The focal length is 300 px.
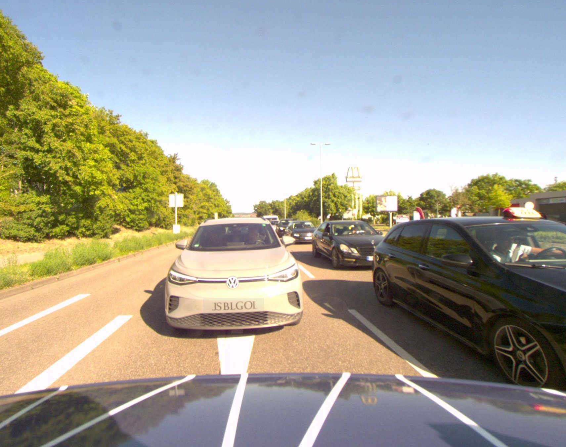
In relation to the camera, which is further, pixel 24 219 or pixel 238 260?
pixel 24 219

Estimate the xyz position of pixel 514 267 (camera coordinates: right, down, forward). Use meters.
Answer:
(2.96, 0.58, 4.38)

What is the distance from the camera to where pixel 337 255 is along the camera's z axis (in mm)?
9182

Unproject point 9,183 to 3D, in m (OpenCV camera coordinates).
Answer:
(-14.95, -2.15, 14.52)

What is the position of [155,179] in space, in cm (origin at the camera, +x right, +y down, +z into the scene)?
(-1268, -437, 2807)

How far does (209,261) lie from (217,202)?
236 ft

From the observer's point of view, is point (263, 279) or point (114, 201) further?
point (114, 201)

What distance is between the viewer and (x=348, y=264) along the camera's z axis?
8868 millimetres

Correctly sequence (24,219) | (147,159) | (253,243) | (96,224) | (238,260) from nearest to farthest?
(238,260) → (253,243) → (24,219) → (96,224) → (147,159)

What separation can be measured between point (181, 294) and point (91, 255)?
8.25 m

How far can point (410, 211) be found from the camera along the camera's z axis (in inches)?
2665

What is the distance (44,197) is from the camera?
13860 mm

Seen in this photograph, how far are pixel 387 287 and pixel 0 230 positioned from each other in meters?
16.3

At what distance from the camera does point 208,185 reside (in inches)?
3001

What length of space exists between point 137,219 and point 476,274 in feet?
93.4

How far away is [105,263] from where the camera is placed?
10.9 m

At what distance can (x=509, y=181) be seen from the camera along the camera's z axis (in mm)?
68195

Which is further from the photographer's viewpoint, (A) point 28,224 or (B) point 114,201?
(B) point 114,201

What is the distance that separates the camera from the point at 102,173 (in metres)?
18.7

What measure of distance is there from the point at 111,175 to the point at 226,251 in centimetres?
1801

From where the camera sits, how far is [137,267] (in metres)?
11.0

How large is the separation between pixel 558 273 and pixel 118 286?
346 inches

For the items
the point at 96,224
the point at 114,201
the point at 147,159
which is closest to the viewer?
the point at 96,224
